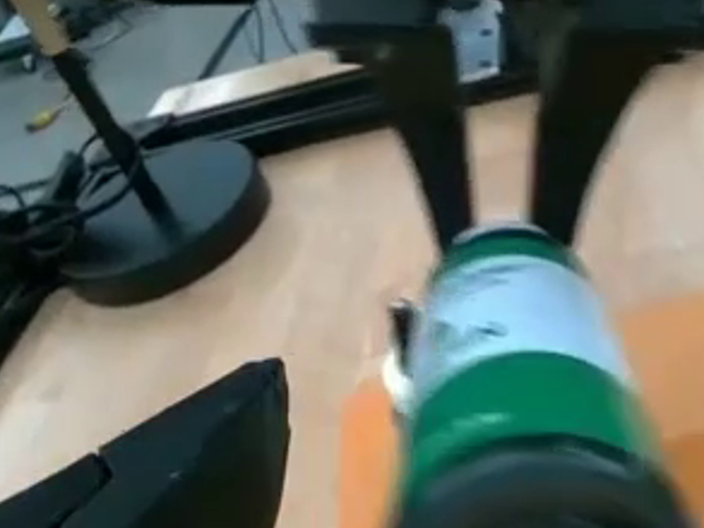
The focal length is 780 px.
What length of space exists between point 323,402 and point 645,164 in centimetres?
22.4

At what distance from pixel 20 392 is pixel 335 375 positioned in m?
0.21

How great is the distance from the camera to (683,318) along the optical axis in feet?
0.85

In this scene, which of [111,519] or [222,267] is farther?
[222,267]

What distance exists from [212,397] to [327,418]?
0.952ft

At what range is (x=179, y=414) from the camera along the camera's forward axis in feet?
0.29

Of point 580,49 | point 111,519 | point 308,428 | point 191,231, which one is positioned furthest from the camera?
point 191,231

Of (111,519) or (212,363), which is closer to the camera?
(111,519)

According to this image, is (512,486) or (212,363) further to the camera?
(212,363)

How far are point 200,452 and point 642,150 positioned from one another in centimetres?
41.4

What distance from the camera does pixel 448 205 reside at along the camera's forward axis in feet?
0.57

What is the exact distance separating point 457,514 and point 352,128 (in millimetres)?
516

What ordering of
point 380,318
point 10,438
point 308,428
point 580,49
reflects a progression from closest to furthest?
point 580,49
point 308,428
point 380,318
point 10,438

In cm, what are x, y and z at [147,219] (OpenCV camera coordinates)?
(-13.4, -3.0, 53.6)

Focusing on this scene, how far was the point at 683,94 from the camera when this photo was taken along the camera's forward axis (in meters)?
0.47

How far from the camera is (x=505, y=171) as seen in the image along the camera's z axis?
47.5 centimetres

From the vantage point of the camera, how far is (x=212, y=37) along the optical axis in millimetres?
3422

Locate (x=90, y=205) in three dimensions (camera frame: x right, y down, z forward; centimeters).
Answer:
(-17.2, -4.0, 53.9)

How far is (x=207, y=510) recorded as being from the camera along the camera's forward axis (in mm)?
80

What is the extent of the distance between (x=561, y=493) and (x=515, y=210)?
15.11 inches

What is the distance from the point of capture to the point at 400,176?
512 millimetres

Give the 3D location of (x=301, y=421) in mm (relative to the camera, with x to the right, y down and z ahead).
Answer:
(-23, 75, 382)

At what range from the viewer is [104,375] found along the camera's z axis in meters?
0.47
